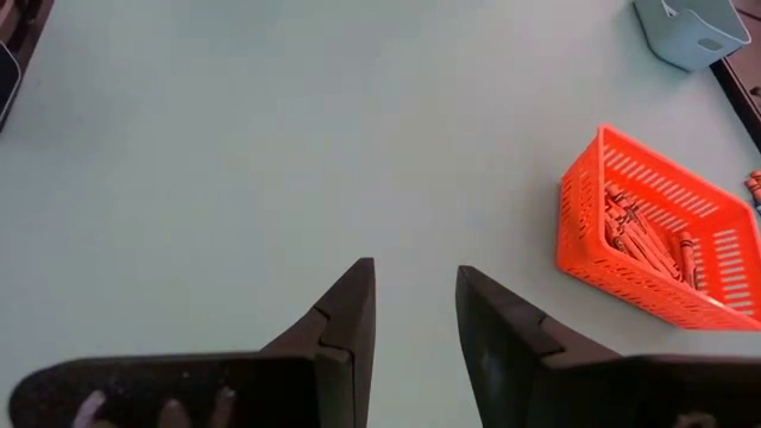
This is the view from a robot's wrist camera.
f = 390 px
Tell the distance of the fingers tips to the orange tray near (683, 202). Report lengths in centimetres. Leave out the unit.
31.4
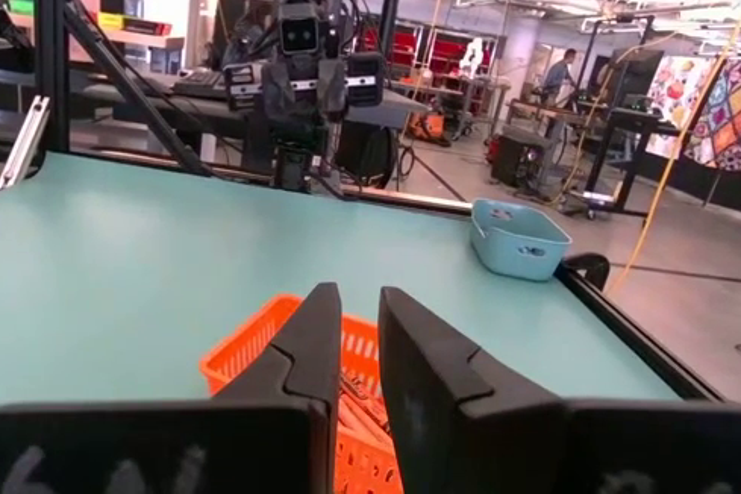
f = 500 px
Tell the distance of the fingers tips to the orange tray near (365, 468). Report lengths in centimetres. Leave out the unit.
18.2
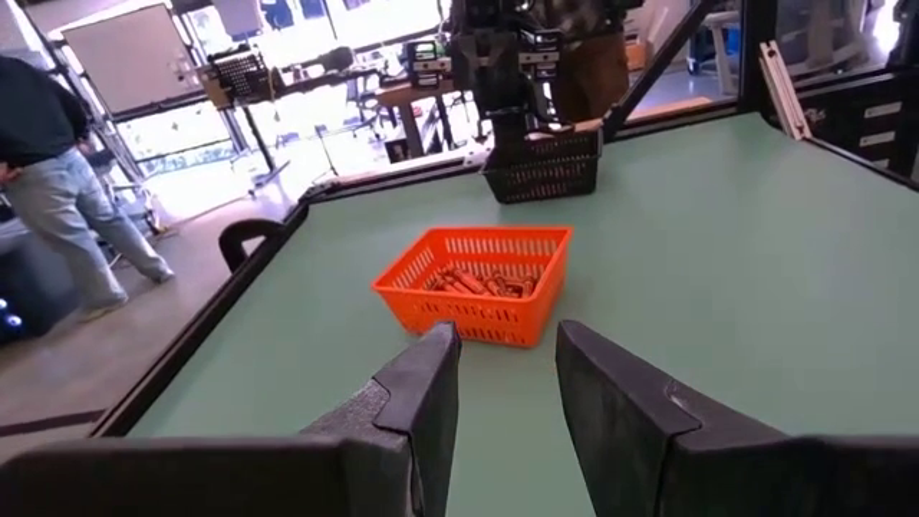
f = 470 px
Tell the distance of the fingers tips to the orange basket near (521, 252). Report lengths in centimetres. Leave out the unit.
33.6
